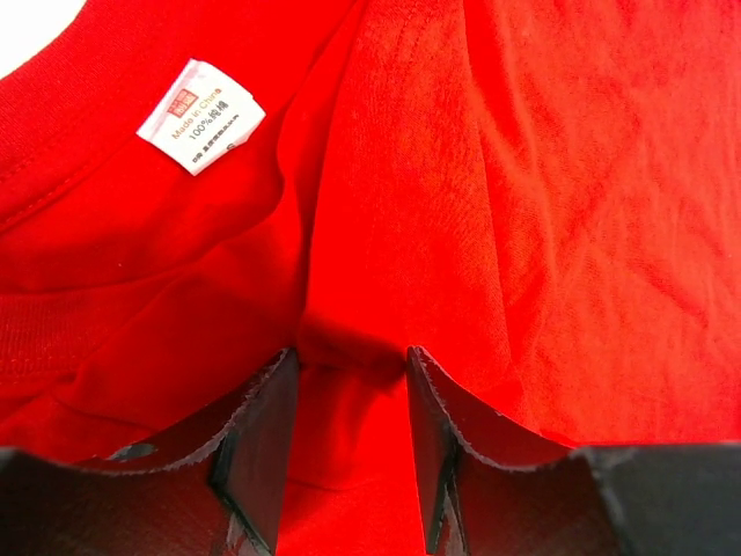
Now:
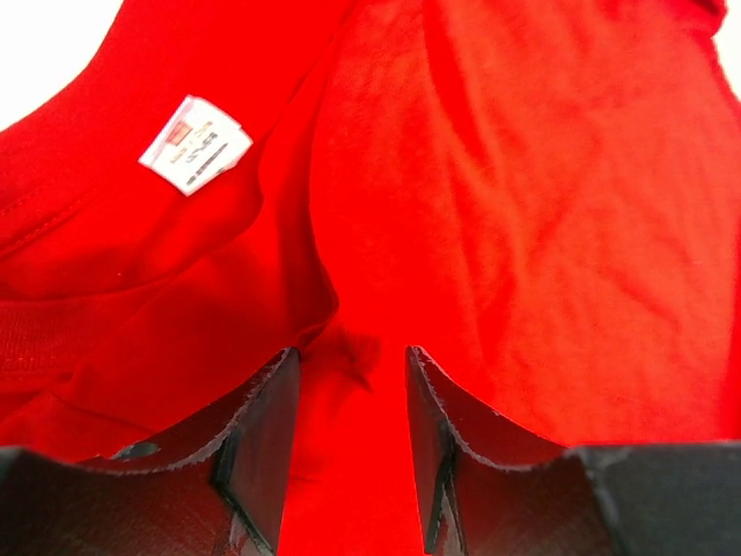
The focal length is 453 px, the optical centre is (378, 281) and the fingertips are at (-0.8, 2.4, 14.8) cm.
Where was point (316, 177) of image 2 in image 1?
[339, 156]
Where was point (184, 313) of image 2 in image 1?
[195, 308]
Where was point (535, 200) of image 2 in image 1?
[569, 186]
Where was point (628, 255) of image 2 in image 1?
[660, 246]
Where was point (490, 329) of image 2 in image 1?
[518, 324]
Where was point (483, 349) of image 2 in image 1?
[510, 345]
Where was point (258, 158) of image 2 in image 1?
[277, 133]
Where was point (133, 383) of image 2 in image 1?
[138, 387]
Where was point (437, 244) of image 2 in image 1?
[465, 233]
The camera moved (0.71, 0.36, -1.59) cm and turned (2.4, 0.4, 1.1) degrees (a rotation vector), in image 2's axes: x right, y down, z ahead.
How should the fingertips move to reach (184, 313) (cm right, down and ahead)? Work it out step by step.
In image 1: (195, 308)
Lens distortion: small
Without the rotation = (195, 308) rotated by (-2.4, -0.4, -1.1) degrees = (191, 331)
Parallax in y = 331 - 313 = 18 px
Pixels from centre = 331 - 281 = 50 px
Depth = (focal length * move down - pixels from centre * move ahead) / parallax = (453 * 0.36 - 50 * (-1.59)) / 18 = (163.08 - (-79.5)) / 18 = 242.58 / 18 = 13.5 cm
Right of the camera = (x - centre x) * depth / focal length = (184 - 378) * 13.5 / 453 = -5.8 cm
Down from the camera = (y - centre y) * depth / focal length = (313 - 281) * 13.5 / 453 = 1.0 cm
Offset = (right, down, depth) - fingertips = (-5.8, 1.0, 13.5) - (-0.8, 2.4, 14.8) = (-5.0, -1.4, -1.3) cm
Between the fingers? no
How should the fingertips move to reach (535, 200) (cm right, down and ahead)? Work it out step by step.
In image 1: (569, 186)
Lens distortion: small
Without the rotation = (569, 186) rotated by (-2.4, -0.4, -1.1) degrees = (562, 202)
Parallax in x = 562 - 535 = 27 px
Pixels from centre = 562 - 378 = 184 px
Depth = (focal length * move right - pixels from centre * move ahead) / parallax = (453 * 0.71 - 184 * (-1.59)) / 27 = (321.63 - (-292.56)) / 27 = 614.19 / 27 = 22.7 cm
Right of the camera = (x - centre x) * depth / focal length = (535 - 378) * 22.7 / 453 = 7.9 cm
Down from the camera = (y - centre y) * depth / focal length = (200 - 281) * 22.7 / 453 = -4.1 cm
Offset = (right, down, depth) - fingertips = (7.9, -4.1, 22.7) - (-0.8, 2.4, 14.8) = (8.7, -6.5, 7.9) cm
Between the fingers? no
